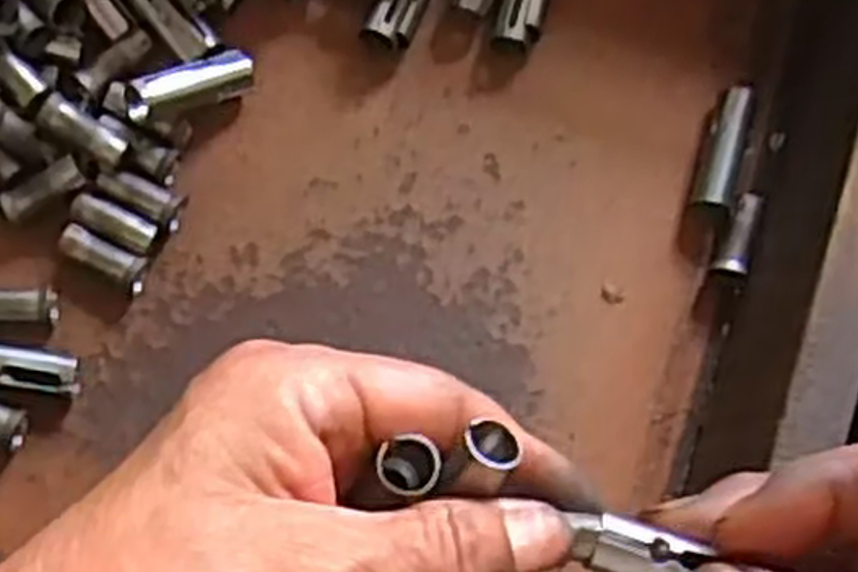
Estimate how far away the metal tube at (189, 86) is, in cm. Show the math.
Edges: (126, 105), (254, 67)
Actual size: about 3.7 cm
Size in pixels = sqrt((254 - 126)^2 + (105 - 67)^2) = 134 px
Focal length: about 1190 px
Distance = focal length * actual size / size in pixels = 1190 * 3.7 / 134 = 32.9 cm
